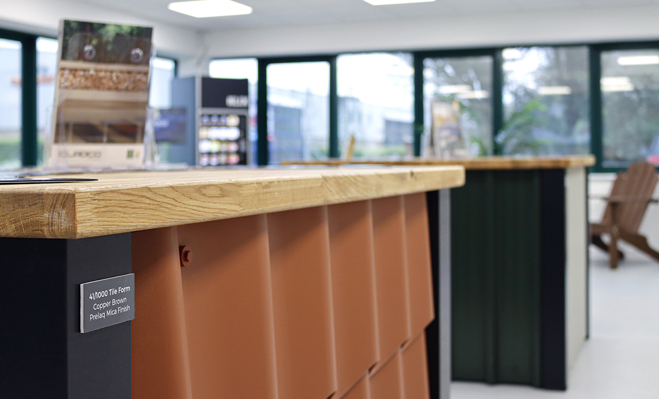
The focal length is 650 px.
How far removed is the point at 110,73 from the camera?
7.03 feet

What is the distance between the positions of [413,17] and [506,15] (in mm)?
1144

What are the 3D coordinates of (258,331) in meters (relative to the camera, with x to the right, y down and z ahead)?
(-0.09, 0.17, 0.84)

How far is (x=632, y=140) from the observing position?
812 centimetres

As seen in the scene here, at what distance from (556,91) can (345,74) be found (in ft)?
9.20

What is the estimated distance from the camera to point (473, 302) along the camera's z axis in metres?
2.83

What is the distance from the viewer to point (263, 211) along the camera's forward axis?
30.7 inches

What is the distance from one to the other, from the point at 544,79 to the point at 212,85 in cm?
425

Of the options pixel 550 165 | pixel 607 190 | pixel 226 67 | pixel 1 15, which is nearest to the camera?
pixel 550 165

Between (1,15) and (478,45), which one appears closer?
(1,15)

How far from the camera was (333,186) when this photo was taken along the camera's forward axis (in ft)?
3.27

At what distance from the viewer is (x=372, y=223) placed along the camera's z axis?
131 centimetres

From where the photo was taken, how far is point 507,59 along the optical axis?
845 cm

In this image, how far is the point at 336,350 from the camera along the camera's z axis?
1108 millimetres

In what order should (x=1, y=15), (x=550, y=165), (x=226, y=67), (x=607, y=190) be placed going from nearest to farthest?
(x=550, y=165) < (x=1, y=15) < (x=607, y=190) < (x=226, y=67)

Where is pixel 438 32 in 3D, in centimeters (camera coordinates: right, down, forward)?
(138, -210, 821)

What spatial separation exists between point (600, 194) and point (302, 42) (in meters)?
4.24

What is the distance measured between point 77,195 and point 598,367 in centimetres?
305

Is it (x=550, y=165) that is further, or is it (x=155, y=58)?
(x=155, y=58)

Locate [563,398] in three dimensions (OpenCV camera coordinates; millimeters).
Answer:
(950, 808, 2646)

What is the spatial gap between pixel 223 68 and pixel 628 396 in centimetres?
788

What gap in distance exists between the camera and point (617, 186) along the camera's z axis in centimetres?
709

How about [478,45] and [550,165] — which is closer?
[550,165]
